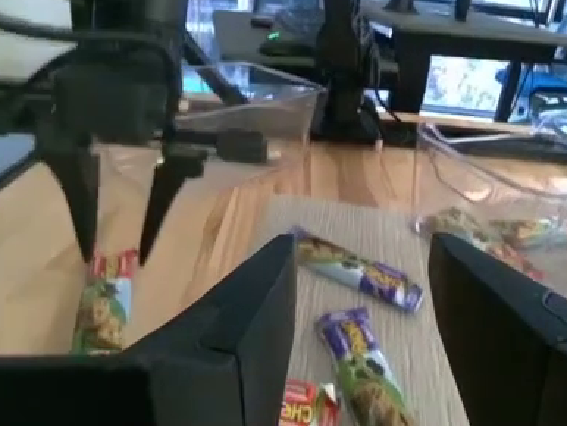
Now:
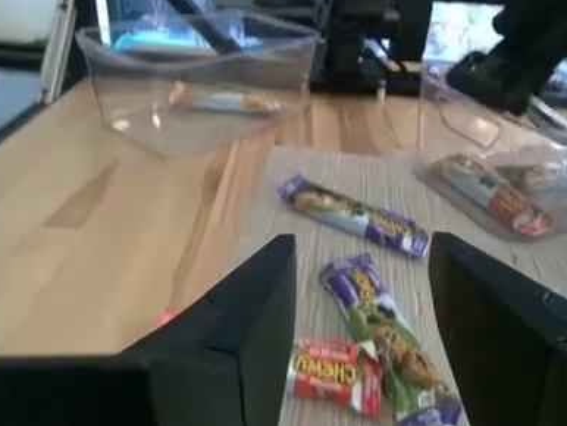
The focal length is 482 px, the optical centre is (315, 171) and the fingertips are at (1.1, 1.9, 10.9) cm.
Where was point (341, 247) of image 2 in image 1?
[336, 300]
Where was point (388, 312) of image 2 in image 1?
[377, 367]
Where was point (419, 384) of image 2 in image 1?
out of view
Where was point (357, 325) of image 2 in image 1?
[346, 378]
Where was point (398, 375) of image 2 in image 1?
out of view
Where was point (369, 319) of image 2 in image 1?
[358, 373]
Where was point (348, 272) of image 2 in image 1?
[343, 324]
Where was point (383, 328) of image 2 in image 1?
[370, 384]
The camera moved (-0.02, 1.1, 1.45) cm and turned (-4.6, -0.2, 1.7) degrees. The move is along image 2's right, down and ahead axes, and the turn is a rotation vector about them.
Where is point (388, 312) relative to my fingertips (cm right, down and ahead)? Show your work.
Match in image 1: (377, 367)
Lens distortion: small
Without the rotation = (377, 367) rotated by (4.6, 0.2, -1.7) degrees = (382, 321)
Shift in y = 321 − 312 = 9 px, too small to triangulate
Depth ≈ 29.6 cm
Right of the camera = (x − centre x) × depth ÷ focal length = (388 − 315) × 29.6 ÷ 482 = 4.5 cm
Down from the camera = (y − centre y) × depth ÷ focal length = (312 − 171) × 29.6 ÷ 482 = 8.7 cm
Offset = (right, down, depth) − fingertips = (4.5, 8.7, 29.6) − (1.1, 1.9, 10.9) = (3.4, 6.8, 18.7) cm
Between the fingers? no
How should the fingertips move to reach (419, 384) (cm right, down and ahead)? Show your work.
Match in image 1: out of view, so can't triangulate
Depth ≈ 25.6 cm
Right of the camera = (x − centre x) × depth ÷ focal length = (419 − 315) × 25.6 ÷ 482 = 5.5 cm
Down from the camera = (y − centre y) × depth ÷ focal length = (384 − 171) × 25.6 ÷ 482 = 11.3 cm
Offset = (right, down, depth) − fingertips = (5.5, 11.3, 25.6) − (1.1, 1.9, 10.9) = (4.4, 9.4, 14.7) cm
Between the fingers? no
